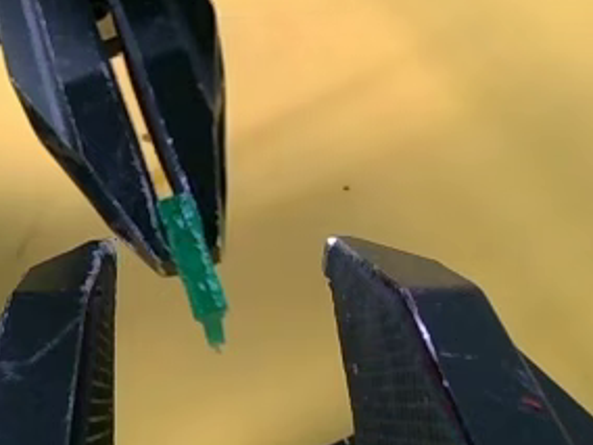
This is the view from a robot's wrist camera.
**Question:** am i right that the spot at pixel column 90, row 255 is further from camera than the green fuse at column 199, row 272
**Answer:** No.

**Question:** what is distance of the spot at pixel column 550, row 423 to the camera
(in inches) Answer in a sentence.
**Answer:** Seen from the camera, the spot at pixel column 550, row 423 lies at a depth of 2.7 inches.

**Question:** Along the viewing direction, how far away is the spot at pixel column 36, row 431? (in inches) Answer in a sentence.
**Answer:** Relative to the camera, the spot at pixel column 36, row 431 sits at a depth of 2.4 inches.

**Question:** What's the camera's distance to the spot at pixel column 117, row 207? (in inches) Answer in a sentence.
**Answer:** Relative to the camera, the spot at pixel column 117, row 207 sits at a depth of 4.4 inches.

